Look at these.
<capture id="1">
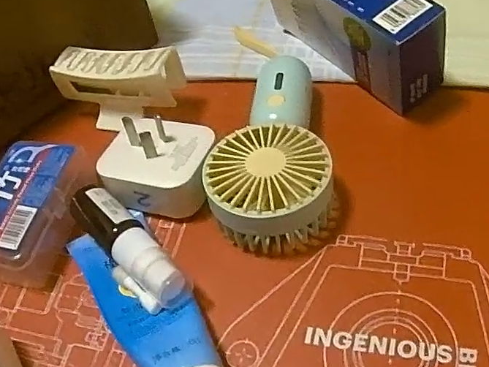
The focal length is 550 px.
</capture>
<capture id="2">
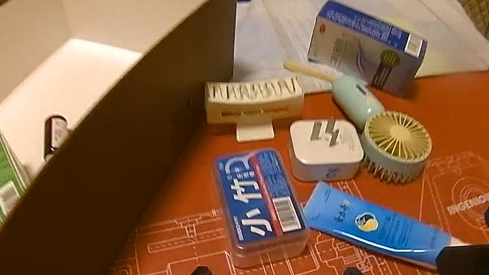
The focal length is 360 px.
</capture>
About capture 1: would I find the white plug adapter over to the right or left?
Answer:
left
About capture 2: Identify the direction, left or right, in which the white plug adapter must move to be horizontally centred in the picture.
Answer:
left
